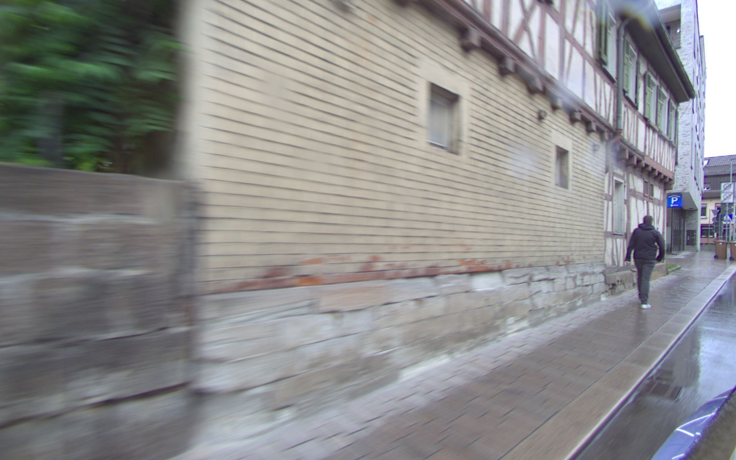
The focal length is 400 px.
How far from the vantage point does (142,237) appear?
89.8 inches

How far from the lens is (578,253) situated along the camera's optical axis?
24.3 feet

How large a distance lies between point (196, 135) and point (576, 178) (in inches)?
268

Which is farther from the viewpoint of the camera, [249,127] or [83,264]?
[249,127]

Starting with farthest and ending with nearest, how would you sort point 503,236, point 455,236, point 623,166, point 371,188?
point 623,166
point 503,236
point 455,236
point 371,188

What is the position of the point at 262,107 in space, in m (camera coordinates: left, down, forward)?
(0.73, -0.81, 2.77)

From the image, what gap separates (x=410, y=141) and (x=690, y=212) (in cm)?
3960

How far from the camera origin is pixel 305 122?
304 cm

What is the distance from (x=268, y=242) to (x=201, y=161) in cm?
67

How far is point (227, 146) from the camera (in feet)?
8.55

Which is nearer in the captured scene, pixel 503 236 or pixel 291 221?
pixel 291 221

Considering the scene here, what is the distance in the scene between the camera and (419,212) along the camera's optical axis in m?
4.03

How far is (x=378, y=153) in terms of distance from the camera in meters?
3.59

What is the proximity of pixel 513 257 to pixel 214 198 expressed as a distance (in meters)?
4.28

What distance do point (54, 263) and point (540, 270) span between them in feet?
19.2

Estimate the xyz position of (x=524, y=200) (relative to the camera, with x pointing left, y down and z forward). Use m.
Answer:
(-2.24, -0.40, 5.77)

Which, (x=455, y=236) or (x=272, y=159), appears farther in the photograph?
(x=455, y=236)

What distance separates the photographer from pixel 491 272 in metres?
5.18

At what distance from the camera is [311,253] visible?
10.0 feet

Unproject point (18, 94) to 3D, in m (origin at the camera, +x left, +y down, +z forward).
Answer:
(2.26, -0.84, 2.58)

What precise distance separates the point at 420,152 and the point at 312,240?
5.19 ft

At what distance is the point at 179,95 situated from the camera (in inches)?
107

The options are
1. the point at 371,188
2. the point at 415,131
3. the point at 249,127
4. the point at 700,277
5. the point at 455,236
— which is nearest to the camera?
the point at 249,127
